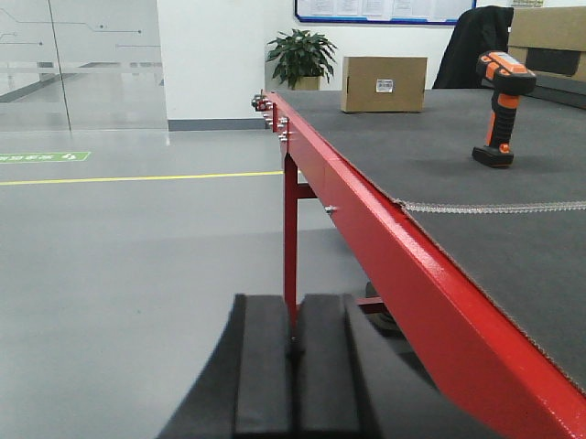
[request] in the picture how much farther away the package @ x=384, y=84 is than point x=266, y=401
Not visible? Then just say "None".
[reply] 95.2 centimeters
[request] What's the z-distance of point x=19, y=213 from the camera?
[reply] 244.1 centimeters
[request] Length of the straight line joining the scanner gun @ x=501, y=108 and point x=72, y=358? Not visible? Then just say "None".
[reply] 137.0 centimeters
[request] How long would a straight line from point x=328, y=290 to point x=428, y=180 be?
[reply] 117.4 centimeters
